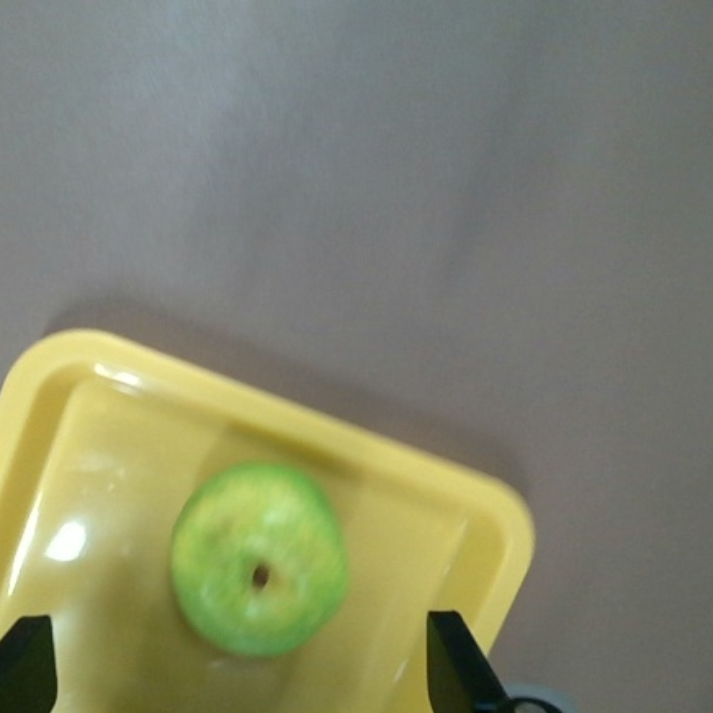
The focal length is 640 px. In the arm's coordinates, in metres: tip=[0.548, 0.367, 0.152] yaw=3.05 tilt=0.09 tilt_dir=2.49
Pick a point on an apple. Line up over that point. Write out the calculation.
Apple: pixel (259, 560)
Where the gripper would land: (236, 503)
Offset right in the image ≈ 0.009 m
Offset up in the image ≈ -0.022 m
Image right, in the arm's axes = (cos(yaw), sin(yaw)) = (cos(3.05), sin(3.05)) = (-0.996, 0.091)
Image up, in the arm's axes = (-sin(yaw), cos(yaw)) = (-0.091, -0.996)
Move = offset right × image right + offset up × image up = 0.009 × (-0.996, 0.091) + (-0.022) × (-0.091, -0.996) = (-0.007, 0.023) m
New position = tip + move = (0.548, 0.367) + (-0.007, 0.023) = (0.541, 0.390) m
Length of the move = √((-0.007)² + 0.023²) = 0.024 m
Lined up before the move (within 0.02 m)? 0.024 ≥ 0.02, so no
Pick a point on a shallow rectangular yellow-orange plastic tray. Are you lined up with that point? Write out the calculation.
Shallow rectangular yellow-orange plastic tray: pixel (107, 429)
Where the gripper would land: (236, 503)
Offset right in the image ≈ -0.060 m
Offset up in the image ≈ 0.021 m
Image right, in the arm's axes = (cos(yaw), sin(yaw)) = (cos(3.05), sin(3.05)) = (-0.996, 0.091)
Image up, in the arm's axes = (-sin(yaw), cos(yaw)) = (-0.091, -0.996)
Move = offset right × image right + offset up × image up = -0.060 × (-0.996, 0.091) + 0.021 × (-0.091, -0.996) = (0.058, -0.026) m
New position = tip + move = (0.548, 0.367) + (0.058, -0.026) = (0.606, 0.341) m
Length of the move = √(0.058² + (-0.026)²) = 0.064 m
Lined up (within 0.02 m)? 0.064 ≥ 0.02, so no
